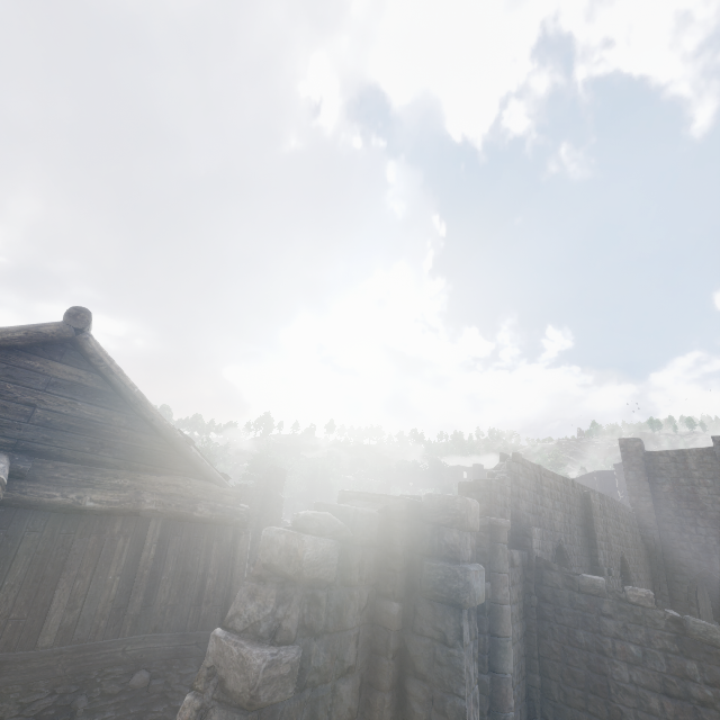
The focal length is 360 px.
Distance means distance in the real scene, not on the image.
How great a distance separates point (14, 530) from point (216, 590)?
392 centimetres

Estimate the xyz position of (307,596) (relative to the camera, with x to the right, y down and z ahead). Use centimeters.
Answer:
(-58, 264, 401)

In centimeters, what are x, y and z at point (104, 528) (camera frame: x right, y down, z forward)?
(-491, 323, 691)

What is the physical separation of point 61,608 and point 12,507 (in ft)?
6.25

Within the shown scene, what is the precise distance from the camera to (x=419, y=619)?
4.95 m

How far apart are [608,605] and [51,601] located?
45.0ft

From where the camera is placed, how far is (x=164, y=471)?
7949mm

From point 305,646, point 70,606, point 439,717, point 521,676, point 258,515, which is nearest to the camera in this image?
point 305,646

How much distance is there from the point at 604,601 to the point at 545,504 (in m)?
4.34

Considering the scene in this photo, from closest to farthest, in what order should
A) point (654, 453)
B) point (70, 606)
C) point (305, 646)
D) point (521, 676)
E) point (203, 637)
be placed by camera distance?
point (305, 646), point (70, 606), point (203, 637), point (521, 676), point (654, 453)

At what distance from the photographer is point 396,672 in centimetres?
477

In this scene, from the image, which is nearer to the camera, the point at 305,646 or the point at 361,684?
the point at 305,646

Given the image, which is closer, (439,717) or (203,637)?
(439,717)

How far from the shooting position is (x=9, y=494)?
241 inches

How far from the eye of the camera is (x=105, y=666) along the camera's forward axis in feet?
21.0

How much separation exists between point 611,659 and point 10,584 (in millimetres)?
14266

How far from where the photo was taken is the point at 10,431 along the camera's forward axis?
643 centimetres

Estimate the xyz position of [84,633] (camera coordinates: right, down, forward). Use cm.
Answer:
(-482, 480, 630)

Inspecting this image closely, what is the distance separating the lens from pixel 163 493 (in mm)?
7723

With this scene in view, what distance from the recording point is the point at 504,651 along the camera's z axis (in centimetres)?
772

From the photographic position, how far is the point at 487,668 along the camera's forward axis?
7.50m

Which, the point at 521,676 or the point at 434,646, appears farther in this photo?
the point at 521,676

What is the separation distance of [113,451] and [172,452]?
1.13 m
